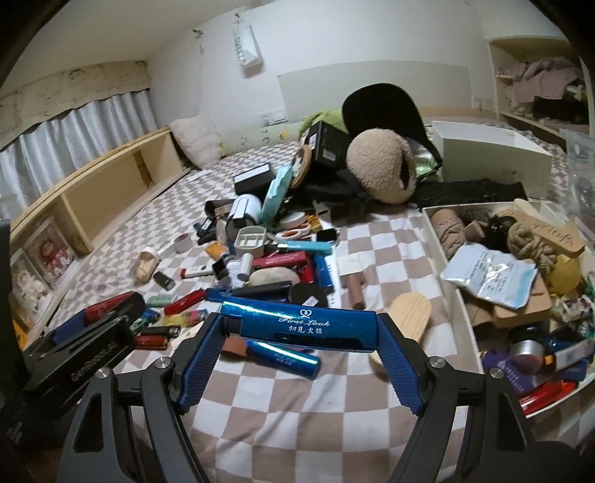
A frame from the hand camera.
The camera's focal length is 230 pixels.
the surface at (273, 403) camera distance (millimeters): 184
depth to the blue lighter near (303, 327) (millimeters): 105
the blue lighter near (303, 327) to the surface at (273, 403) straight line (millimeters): 135
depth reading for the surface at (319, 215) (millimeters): 436
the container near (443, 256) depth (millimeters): 223
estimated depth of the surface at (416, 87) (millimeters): 915
